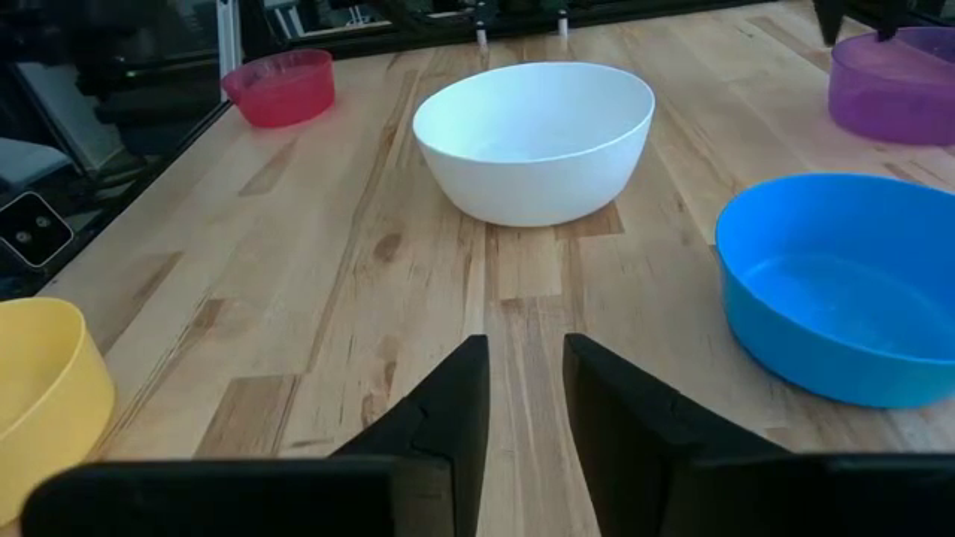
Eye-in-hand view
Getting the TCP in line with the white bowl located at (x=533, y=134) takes 32 mm to the right and 20 mm up.
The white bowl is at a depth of 398 mm.
